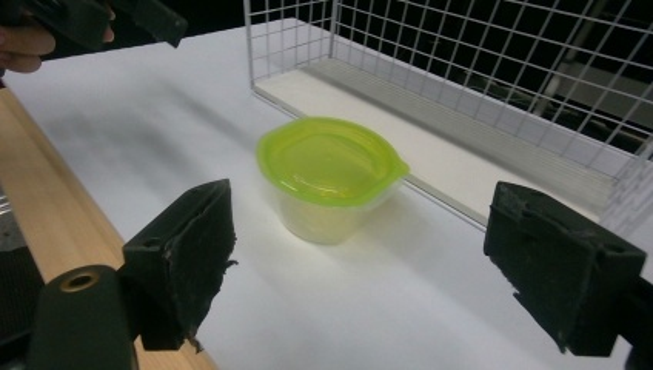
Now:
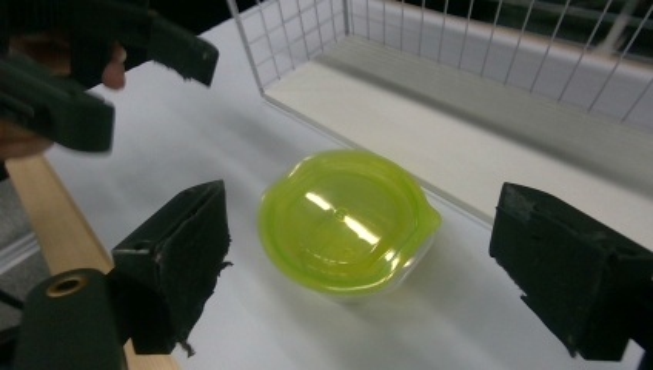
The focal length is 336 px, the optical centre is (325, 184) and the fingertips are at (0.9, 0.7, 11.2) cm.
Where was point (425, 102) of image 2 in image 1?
[393, 113]
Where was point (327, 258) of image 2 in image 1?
[315, 186]
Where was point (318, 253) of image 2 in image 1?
[307, 182]
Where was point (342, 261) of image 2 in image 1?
[328, 189]
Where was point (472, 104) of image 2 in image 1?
[429, 120]
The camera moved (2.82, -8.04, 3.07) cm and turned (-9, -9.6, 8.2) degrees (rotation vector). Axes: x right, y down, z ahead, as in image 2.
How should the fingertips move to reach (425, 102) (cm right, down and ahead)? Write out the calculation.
Match in image 1: (393, 113)
Lens distortion: small
Without the rotation = (393, 113) rotated by (9, 9.6, -8.2) degrees = (443, 36)
Parallax in y = 36 − 102 = -66 px
Pixels from centre = 36 − 184 = -148 px
Depth = (focal length × move down − pixels from centre × move ahead) / parallax = (336 × (-8.04) − (-148) × 3.07) / (-66) = (-2701.44 − (-454.36)) / (-66) = -2247.08 / (-66) = 34.0 cm
Right of the camera = (x − centre x) × depth / focal length = (425 − 325) × 34.0 / 336 = 10.1 cm
Down from the camera = (y − centre y) × depth / focal length = (102 − 184) × 34.0 / 336 = -8.3 cm
From the fingertips = (right, down, depth) − fingertips = (10.1, -8.3, 34.0) − (0.9, 0.7, 11.2) = (9.2, -9.0, 22.8) cm
Between the fingers? no
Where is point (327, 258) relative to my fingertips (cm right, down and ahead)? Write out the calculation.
Match in image 1: (315, 186)
Lens distortion: small
Without the rotation = (315, 186) rotated by (9, 9.6, -8.2) degrees = (368, 130)
Parallax in y = 130 − 258 = -128 px
Pixels from centre = 130 − 184 = -54 px
Depth = (focal length × move down − pixels from centre × move ahead) / parallax = (336 × (-8.04) − (-54) × 3.07) / (-128) = (-2701.44 − (-165.78)) / (-128) = -2535.66 / (-128) = 19.8 cm
Right of the camera = (x − centre x) × depth / focal length = (327 − 325) × 19.8 / 336 = 0.1 cm
Down from the camera = (y − centre y) × depth / focal length = (258 − 184) × 19.8 / 336 = 4.4 cm
From the fingertips = (right, down, depth) − fingertips = (0.1, 4.4, 19.8) − (0.9, 0.7, 11.2) = (-0.8, 3.7, 8.6) cm
Between the fingers? no
